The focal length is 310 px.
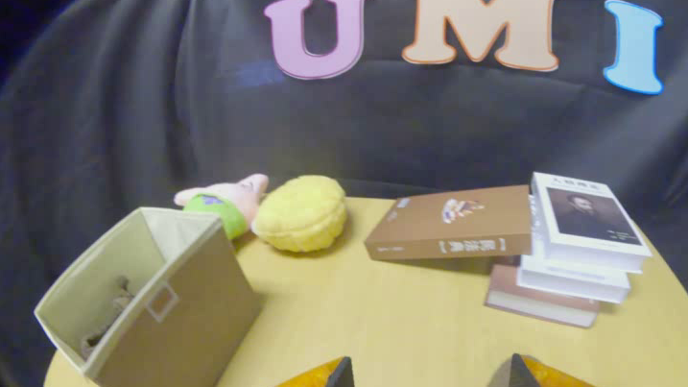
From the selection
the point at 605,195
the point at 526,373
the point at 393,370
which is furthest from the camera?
the point at 605,195

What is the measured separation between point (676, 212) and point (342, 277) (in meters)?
0.909

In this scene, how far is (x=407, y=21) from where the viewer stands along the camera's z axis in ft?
2.049

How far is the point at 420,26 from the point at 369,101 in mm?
247

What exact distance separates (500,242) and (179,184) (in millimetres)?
972

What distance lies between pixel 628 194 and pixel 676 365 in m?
0.562

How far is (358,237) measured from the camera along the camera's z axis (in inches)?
22.41

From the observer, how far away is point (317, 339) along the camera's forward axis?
0.377m

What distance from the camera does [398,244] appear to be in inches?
18.52

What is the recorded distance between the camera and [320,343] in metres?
0.370

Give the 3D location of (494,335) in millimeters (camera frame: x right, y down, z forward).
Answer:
(184, 206, 326)

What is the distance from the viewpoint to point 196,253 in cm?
31.9

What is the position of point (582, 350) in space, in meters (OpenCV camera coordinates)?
(0.291, 0.224, 0.262)

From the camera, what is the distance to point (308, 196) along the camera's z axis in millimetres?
547

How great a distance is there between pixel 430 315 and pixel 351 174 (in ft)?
1.820

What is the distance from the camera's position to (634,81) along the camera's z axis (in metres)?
0.455

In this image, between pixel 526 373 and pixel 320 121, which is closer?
pixel 526 373

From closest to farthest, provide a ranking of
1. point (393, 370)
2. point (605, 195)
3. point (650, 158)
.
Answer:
point (393, 370) → point (605, 195) → point (650, 158)

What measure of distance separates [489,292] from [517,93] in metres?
0.527

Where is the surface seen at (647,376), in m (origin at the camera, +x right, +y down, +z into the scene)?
(0.365, 0.256, 0.184)

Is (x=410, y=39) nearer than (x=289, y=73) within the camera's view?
Yes

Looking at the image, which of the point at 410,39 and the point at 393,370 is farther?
the point at 410,39

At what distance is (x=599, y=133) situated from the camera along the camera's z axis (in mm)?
556
